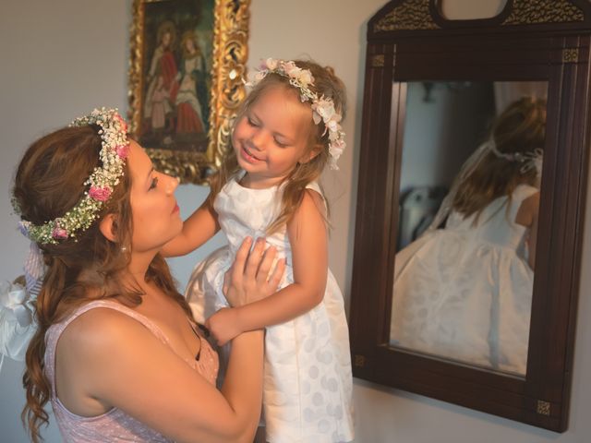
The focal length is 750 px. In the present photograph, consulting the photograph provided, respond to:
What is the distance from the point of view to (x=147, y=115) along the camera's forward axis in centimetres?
265

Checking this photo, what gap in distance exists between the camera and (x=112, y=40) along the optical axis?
9.18 ft

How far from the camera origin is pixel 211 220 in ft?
6.17

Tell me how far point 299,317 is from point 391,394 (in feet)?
1.81

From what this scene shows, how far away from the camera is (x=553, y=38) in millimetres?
1739

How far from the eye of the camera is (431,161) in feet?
6.41

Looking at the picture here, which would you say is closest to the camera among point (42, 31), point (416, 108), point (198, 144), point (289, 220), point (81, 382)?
point (81, 382)

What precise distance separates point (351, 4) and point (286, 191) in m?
0.70

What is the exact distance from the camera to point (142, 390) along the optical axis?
139 centimetres

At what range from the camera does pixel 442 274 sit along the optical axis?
6.46 ft

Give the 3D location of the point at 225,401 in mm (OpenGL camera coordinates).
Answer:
(-137, -355, -1481)

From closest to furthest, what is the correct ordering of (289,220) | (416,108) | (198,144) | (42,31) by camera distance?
(289,220), (416,108), (198,144), (42,31)

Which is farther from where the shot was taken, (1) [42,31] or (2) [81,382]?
(1) [42,31]

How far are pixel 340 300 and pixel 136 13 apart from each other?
1423 mm

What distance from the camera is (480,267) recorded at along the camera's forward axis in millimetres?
1901

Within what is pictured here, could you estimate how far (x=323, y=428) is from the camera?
1705 mm

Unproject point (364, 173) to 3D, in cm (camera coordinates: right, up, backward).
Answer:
(19, 13, -204)

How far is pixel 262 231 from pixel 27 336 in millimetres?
600

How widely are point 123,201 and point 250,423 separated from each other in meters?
0.51

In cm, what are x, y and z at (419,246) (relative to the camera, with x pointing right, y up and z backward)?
(33, -7, -200)

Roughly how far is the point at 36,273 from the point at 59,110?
1.55 metres

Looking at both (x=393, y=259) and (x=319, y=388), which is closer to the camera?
(x=319, y=388)

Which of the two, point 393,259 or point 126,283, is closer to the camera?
point 126,283
